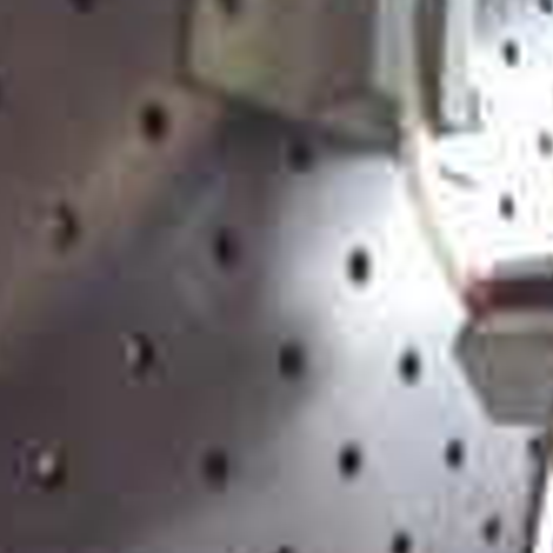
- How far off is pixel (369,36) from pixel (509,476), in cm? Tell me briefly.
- approx 11.1 cm
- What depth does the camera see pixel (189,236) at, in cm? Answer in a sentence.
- It's roughly 14.3 cm from the lens.
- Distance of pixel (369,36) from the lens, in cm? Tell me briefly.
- Around 13.4 cm.
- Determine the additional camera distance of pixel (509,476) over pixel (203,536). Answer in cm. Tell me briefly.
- 4.9 cm more distance.
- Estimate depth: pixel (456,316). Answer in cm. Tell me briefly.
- Roughly 18.2 cm.
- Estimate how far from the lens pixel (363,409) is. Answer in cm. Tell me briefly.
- 16.6 cm or so.
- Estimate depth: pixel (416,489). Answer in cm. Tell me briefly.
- 17.4 cm or so.
